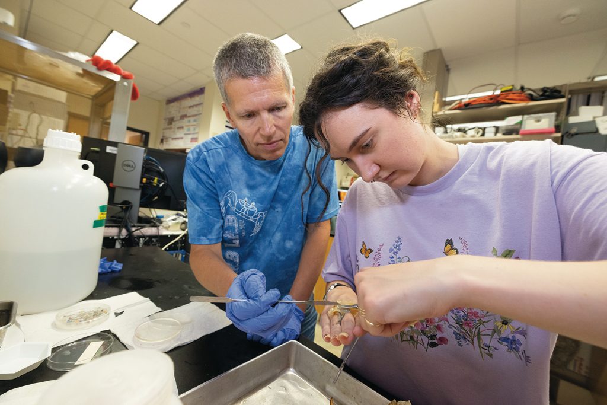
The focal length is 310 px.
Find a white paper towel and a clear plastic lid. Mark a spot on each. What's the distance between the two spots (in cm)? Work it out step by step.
White paper towel: at (64, 336), depth: about 46.5 cm
Clear plastic lid: at (80, 351), depth: about 43.5 cm
Difference in the image plane: about 4.7 cm
Depth difference = 46.5 - 43.5 = 3.0 cm
Total distance = sqrt(difference in the image plane^2 + depth difference^2) = sqrt(4.7^2 + 3.0^2) = 5.6 cm
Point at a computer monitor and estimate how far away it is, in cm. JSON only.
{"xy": [150, 171], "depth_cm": 118.2}
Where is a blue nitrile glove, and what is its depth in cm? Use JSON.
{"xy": [256, 305], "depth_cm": 45.9}
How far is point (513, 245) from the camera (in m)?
0.453
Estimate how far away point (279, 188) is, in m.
0.702
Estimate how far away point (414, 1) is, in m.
1.538
